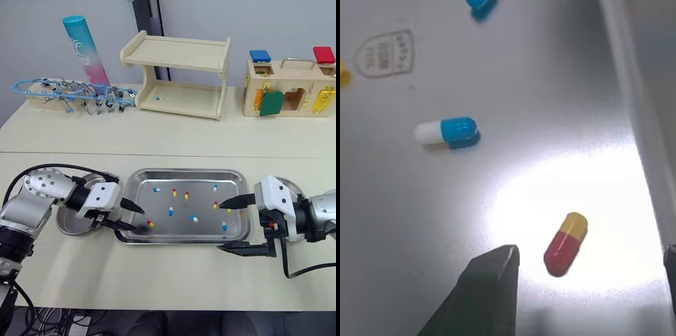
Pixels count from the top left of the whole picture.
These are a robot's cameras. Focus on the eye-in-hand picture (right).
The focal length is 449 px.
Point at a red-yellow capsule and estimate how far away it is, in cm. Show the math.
Position in the image: (565, 241)
Endpoints: (549, 274), (583, 215)
Size in pixels = sqrt((583 - 549)^2 + (274 - 215)^2) = 68 px
Real size: about 2.0 cm
Depth = focal length * real size / size in pixels = 449 * 2.0 / 68 = 13.2 cm
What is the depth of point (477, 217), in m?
0.138
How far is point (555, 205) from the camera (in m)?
0.137
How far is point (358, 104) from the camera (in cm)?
15.7
